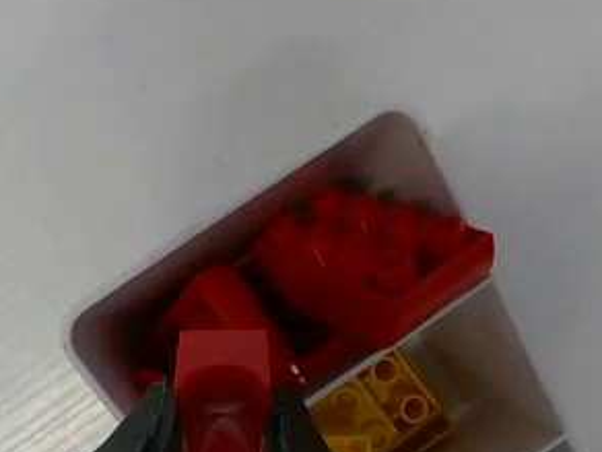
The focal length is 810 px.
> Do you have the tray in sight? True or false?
true
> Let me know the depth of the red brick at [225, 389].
5.5 in
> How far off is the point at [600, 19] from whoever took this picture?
13.2 in
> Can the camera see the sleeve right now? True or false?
false
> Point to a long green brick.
long green brick not visible
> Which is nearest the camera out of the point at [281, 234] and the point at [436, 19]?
the point at [281, 234]
